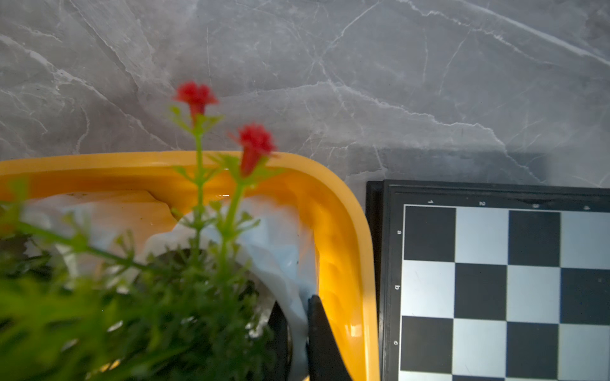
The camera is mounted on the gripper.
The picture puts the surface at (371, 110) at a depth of 19 centimeters.
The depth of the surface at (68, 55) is 20 centimeters.
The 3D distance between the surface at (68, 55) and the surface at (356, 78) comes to 26 centimeters.
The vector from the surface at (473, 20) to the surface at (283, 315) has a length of 27 centimeters.
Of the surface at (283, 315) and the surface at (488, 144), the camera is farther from the surface at (488, 144).
